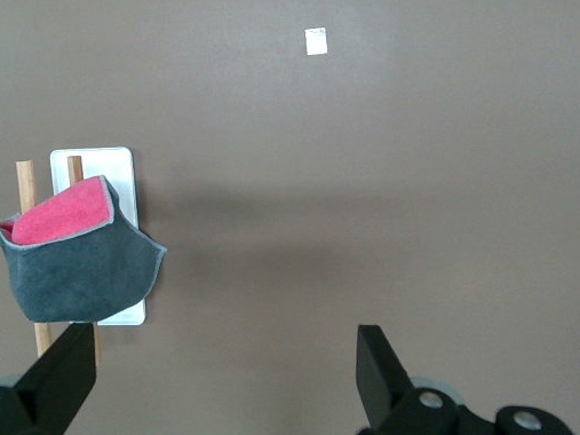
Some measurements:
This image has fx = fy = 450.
What's the approach distance from the fingertips to the cloth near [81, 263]? Answer in cm. Number only.

30.0

Up or down, going by the wrist camera, to point the end effector at the small white tag?

up

Estimate the left/right move needed to align the gripper with the cloth. Answer in cm.

left 17.6

Relative to my gripper, is the small white tag on the left or the right?

right

